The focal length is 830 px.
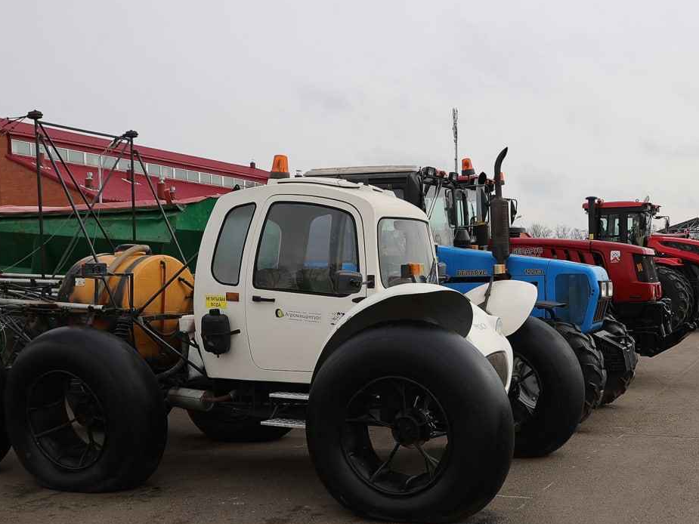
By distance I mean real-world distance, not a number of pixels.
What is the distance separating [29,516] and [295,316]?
2.12 m

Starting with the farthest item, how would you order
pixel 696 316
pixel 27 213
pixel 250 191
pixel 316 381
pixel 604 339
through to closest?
pixel 696 316 > pixel 27 213 > pixel 604 339 > pixel 250 191 > pixel 316 381

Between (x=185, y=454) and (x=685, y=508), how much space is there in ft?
13.2

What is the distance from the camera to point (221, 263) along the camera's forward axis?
5962 mm

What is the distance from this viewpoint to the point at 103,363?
5539 mm

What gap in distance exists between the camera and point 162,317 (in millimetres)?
6398

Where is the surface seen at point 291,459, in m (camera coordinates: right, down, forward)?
(-0.49, 1.66, 6.93)

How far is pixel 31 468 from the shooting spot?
5.80 m

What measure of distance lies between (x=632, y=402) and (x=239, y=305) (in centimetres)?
590

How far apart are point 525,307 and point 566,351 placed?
20.4 inches

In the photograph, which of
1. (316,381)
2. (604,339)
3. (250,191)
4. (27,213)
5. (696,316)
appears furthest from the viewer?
(696,316)

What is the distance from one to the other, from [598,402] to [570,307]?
1.02 meters

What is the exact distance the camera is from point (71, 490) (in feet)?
18.6

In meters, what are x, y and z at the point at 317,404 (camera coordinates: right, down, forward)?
(-0.19, 0.86, 4.99)

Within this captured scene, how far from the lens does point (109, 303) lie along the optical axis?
632 cm

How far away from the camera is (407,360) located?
480cm

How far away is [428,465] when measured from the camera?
474cm

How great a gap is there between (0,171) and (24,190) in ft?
4.52

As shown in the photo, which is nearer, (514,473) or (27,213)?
(514,473)

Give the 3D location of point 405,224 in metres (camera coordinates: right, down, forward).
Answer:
(0.41, -0.27, 6.05)

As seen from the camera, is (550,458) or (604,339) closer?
(550,458)

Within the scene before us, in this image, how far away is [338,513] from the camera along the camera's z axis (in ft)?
17.1

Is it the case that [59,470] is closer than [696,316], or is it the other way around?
[59,470]
